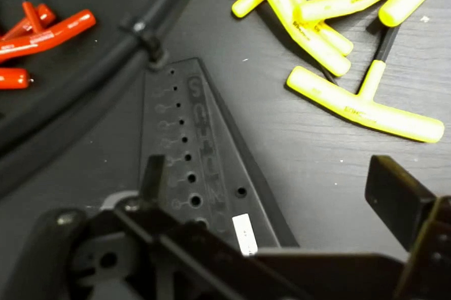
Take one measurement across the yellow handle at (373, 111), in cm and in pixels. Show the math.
Real size ≈ 13.2 cm
Endpoints: (287, 78), (440, 138)
Apparent size = √((440 - 287)² + (138 - 78)²) = 164 px
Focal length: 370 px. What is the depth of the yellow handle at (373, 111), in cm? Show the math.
Distance = focal length × real size / apparent size = 370 × 13.2 / 164 = 29.8 cm
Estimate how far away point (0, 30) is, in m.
0.39
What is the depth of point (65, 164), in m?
0.37
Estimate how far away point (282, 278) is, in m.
0.08
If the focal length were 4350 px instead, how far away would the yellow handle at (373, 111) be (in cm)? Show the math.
Distance = focal length × real size / apparent size = 4350 × 13.2 / 164 = 350.1 cm
